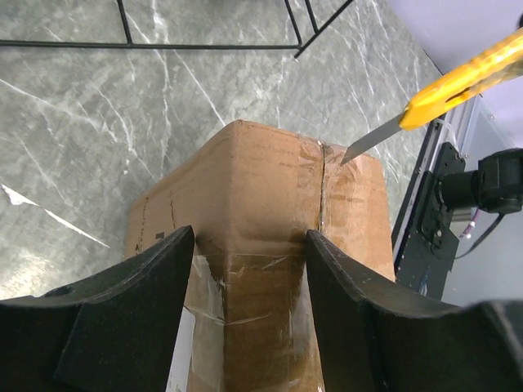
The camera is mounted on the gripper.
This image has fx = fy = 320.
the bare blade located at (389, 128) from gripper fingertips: 8 cm
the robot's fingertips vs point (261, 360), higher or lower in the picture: higher
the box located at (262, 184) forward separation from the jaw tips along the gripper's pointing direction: 1 cm
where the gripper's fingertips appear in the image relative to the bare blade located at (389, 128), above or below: below
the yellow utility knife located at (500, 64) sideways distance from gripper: right: 9 cm
